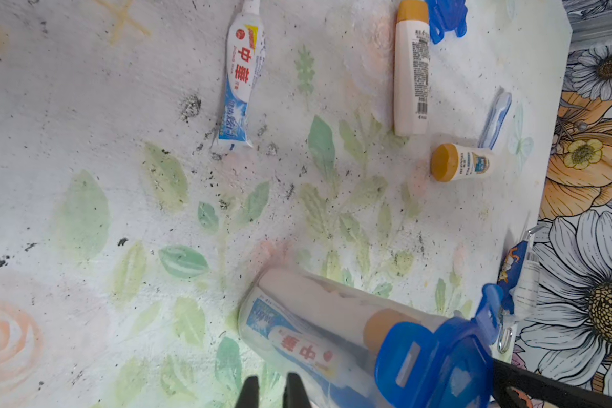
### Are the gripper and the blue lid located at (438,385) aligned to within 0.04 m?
no

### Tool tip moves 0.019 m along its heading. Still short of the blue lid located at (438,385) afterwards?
yes

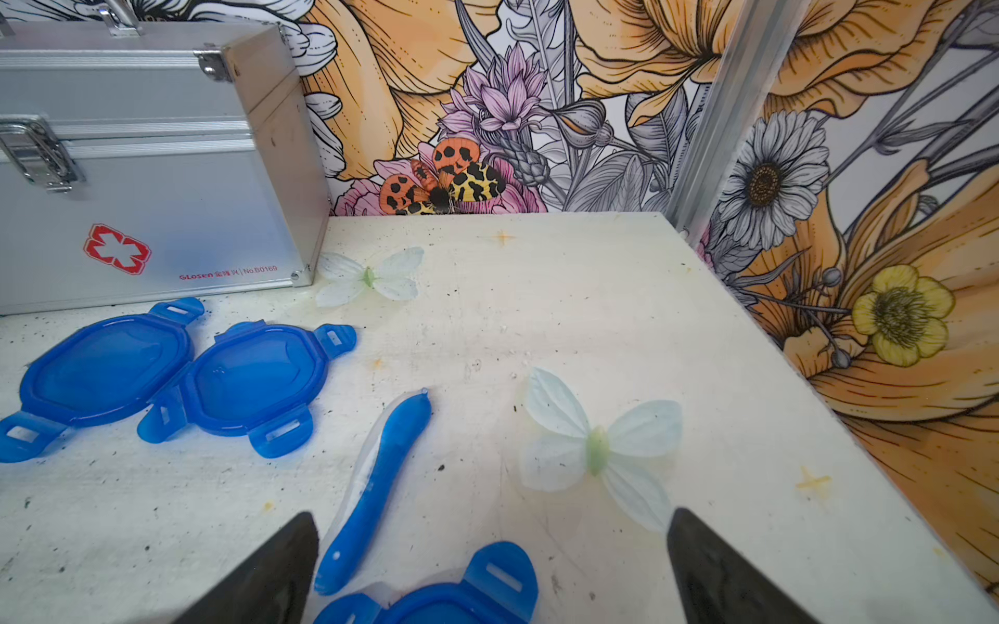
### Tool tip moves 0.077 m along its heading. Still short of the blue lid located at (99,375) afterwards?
yes

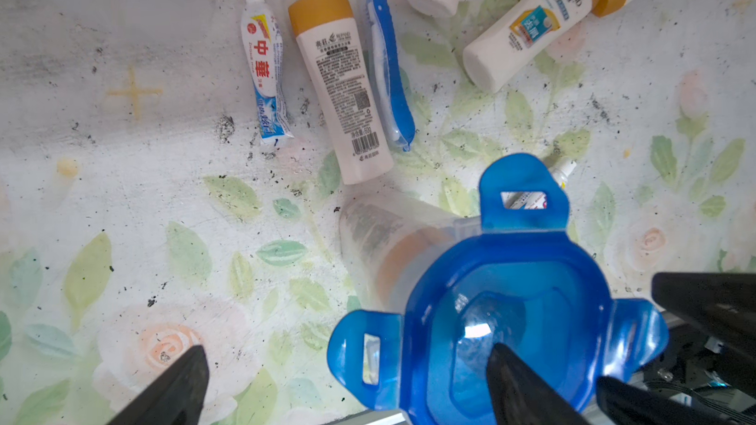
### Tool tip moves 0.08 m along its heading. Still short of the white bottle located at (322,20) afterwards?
yes

